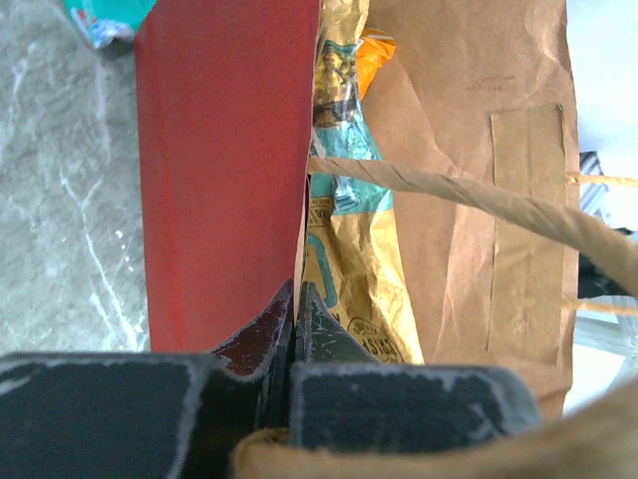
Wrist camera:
So how far away from us is point (379, 423) in this picture?
(A) 1.6 centimeters
(B) 3.1 centimeters
(C) 6.1 centimeters
(D) 0.8 centimeters

(B)

Along the viewing direction, how far away is point (145, 458)?
(A) 3.0 centimeters
(B) 1.9 centimeters

(A)

How far does the camera sit from point (46, 155)?
(A) 29.9 centimeters
(B) 6.7 centimeters
(C) 14.2 centimeters
(D) 63.0 centimeters

(A)

